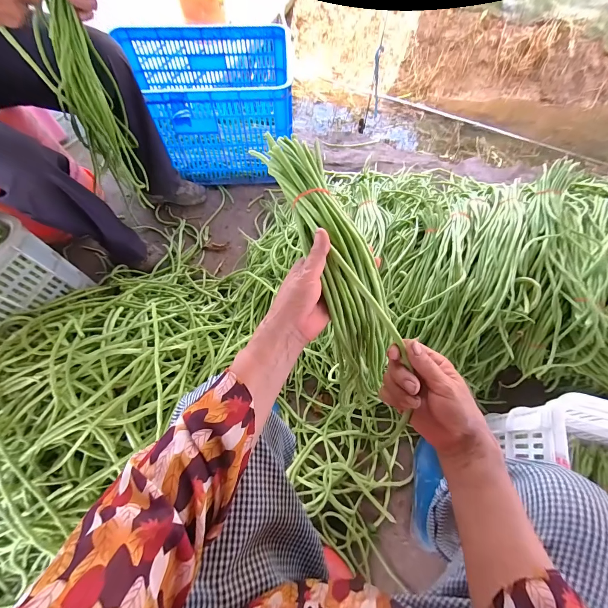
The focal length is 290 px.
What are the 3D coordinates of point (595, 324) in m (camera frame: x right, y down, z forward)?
(0.524, 0.036, 0.529)

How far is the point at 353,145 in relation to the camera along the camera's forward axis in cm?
121.6

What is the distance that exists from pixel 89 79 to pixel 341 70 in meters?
2.269

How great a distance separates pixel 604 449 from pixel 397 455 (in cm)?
38.8

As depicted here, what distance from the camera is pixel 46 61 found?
579 mm

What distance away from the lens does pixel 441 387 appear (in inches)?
11.57

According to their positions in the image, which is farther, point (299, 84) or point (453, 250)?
point (299, 84)

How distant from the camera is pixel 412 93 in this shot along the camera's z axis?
7.191ft

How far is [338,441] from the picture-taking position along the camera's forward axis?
716 millimetres

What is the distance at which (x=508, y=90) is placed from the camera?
6.808 ft

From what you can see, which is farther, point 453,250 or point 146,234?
point 146,234

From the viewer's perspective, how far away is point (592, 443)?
22.66 inches

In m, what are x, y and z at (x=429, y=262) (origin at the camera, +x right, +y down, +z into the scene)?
(0.299, -0.098, 0.699)

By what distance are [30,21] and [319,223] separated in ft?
2.306

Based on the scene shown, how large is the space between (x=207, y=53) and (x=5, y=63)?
2.088ft

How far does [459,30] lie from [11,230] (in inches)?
108.42

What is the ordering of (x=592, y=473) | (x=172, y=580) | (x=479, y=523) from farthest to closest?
(x=592, y=473), (x=479, y=523), (x=172, y=580)

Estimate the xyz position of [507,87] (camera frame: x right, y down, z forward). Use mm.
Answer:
(1431, -1521, 2070)

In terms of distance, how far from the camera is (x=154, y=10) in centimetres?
150.9

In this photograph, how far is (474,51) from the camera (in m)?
2.019

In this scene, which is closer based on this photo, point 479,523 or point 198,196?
point 479,523

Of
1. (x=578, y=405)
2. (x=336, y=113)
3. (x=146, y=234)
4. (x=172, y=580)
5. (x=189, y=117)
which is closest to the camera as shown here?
(x=172, y=580)

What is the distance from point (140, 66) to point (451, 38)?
209.4cm
